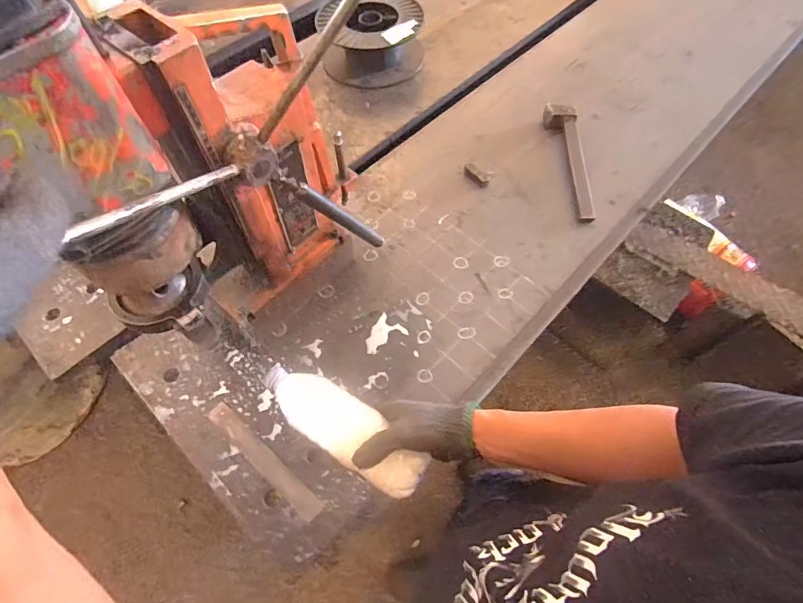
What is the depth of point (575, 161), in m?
0.92
